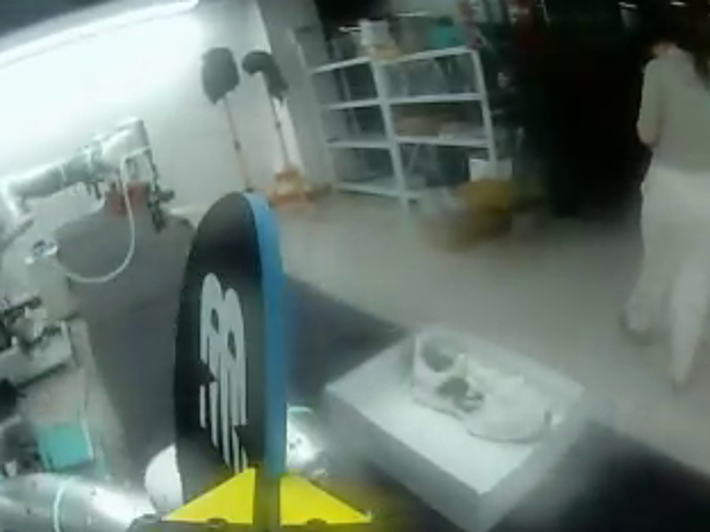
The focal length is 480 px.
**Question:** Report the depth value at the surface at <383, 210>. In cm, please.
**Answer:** It's roughly 467.4 cm from the lens.

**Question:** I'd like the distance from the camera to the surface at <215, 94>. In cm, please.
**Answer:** 429.4 cm.

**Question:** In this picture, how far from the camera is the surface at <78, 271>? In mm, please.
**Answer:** Roughly 2234 mm.

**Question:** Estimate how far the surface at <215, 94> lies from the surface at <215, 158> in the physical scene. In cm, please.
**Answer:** Around 64.3 cm, point to point.

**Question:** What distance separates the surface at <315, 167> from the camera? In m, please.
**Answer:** The depth is 5.200 m.

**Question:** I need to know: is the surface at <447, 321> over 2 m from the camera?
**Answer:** yes

